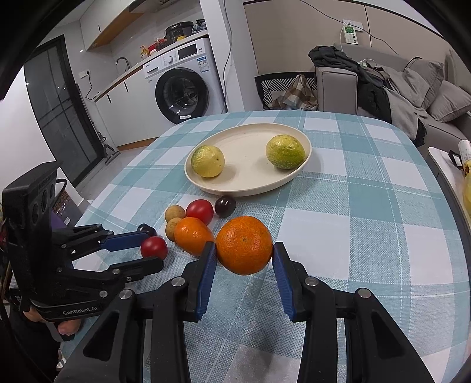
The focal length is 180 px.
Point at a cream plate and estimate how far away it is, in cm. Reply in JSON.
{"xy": [247, 173], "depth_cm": 27.1}
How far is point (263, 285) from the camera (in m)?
0.16
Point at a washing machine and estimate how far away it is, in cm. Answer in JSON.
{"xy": [182, 77], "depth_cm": 107.3}
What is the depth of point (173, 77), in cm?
104.4
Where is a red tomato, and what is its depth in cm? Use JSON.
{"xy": [200, 209], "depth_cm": 20.4}
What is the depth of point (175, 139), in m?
0.44
